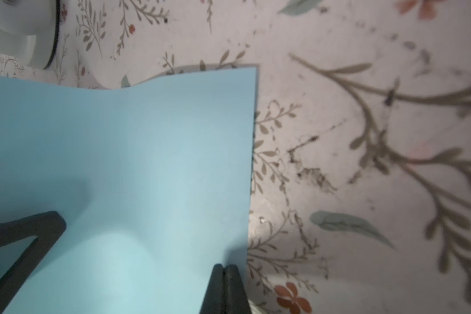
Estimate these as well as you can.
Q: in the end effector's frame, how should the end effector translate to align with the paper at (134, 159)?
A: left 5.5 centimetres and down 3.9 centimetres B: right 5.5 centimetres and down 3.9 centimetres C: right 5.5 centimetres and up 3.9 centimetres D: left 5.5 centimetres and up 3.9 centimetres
D
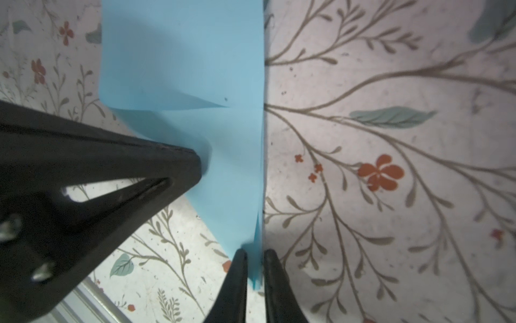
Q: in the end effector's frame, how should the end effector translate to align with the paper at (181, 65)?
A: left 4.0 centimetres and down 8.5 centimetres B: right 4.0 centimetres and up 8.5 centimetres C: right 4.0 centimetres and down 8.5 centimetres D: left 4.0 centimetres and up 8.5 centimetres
D
